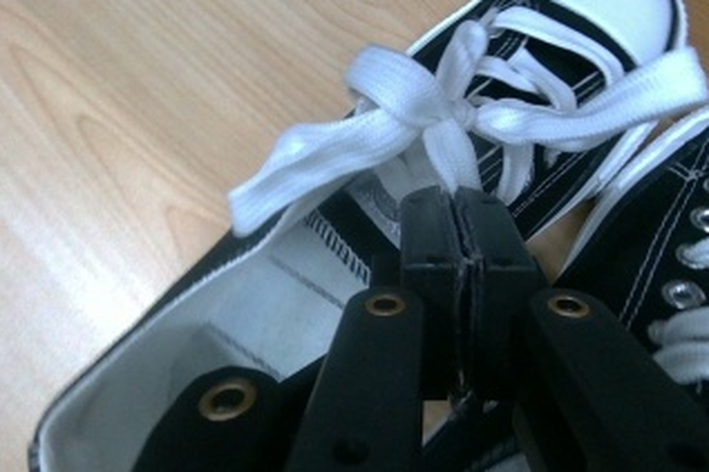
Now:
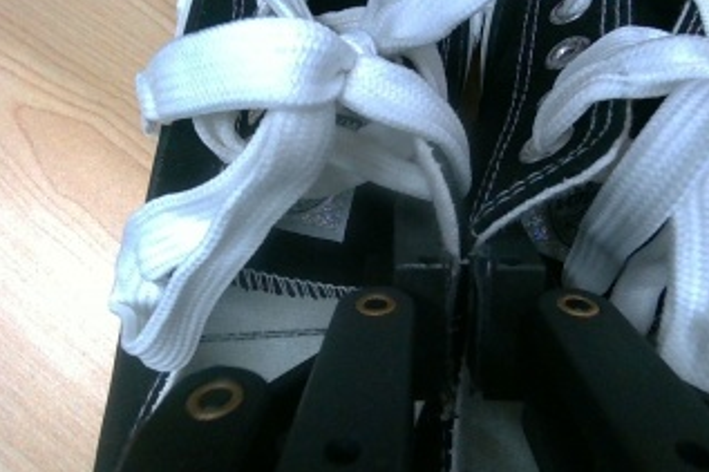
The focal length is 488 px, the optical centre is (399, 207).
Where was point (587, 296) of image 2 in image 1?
on the gripper
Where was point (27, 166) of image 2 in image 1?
[171, 259]
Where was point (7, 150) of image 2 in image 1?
[157, 244]
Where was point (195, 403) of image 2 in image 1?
on the gripper
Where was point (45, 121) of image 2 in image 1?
[189, 222]
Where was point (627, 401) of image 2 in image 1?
on the gripper
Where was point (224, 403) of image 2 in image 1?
on the gripper
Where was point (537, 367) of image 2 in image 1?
on the gripper
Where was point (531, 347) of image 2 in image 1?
on the gripper
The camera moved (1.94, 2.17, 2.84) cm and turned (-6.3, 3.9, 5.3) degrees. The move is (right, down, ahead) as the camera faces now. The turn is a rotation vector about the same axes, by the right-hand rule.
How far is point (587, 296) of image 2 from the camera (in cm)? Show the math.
Match in image 1: it moves with the camera, so can't triangulate
Estimated depth ≈ 7.4 cm
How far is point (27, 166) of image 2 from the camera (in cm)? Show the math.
Match in image 1: (171, 259)
Lens distortion: small
Corrected for the turn = (171, 259) rotated by (6.3, -3.9, -5.3) degrees = (135, 229)
Disparity in x = 135 − 27 = 108 px
Pixels from centre = 135 − 399 = -264 px
Depth = (focal length × move right − pixels from centre × move ahead) ÷ disparity = (488 × 1.94 − (-264) × 2.84) ÷ 108 = (946.72 − (-749.76)) ÷ 108 = 1696.48 ÷ 108 = 15.7 cm
